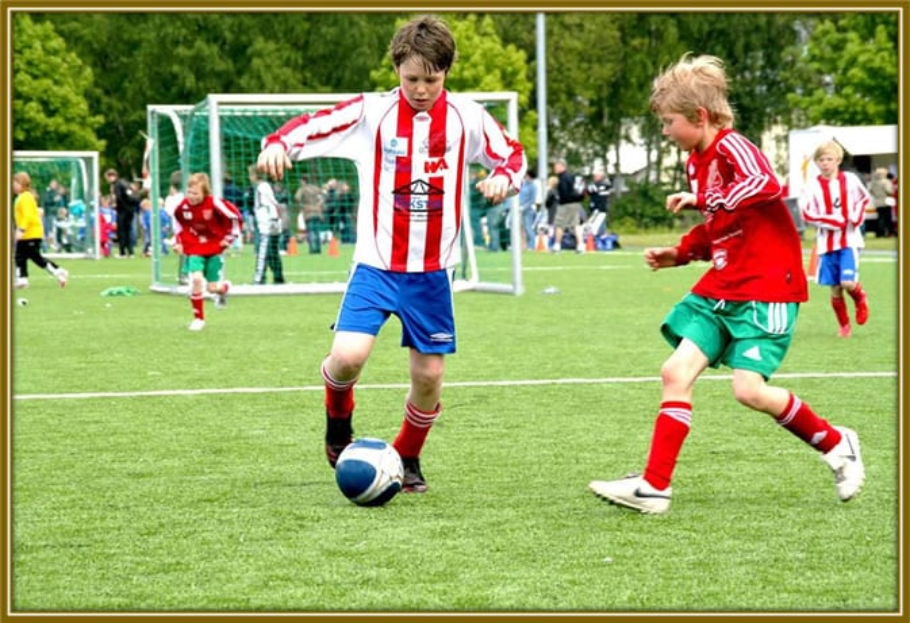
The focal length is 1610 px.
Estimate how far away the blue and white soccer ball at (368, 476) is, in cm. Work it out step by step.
Endpoints: (334, 472), (403, 472)
Physical size ≈ 27.7 cm
Apparent size = 403 - 334 = 69 px
Depth = focal length * physical size / apparent size = 1610 * 27.7 / 69 = 646.3 cm
